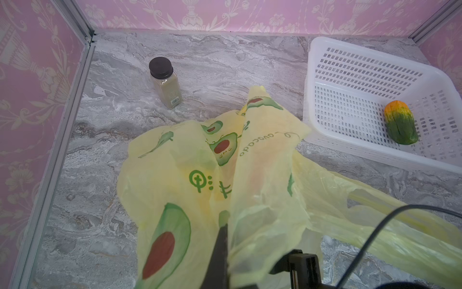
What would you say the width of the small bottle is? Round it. Around 5 cm, I'd say.
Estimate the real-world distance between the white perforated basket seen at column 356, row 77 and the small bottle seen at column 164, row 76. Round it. Estimated: 51 cm.
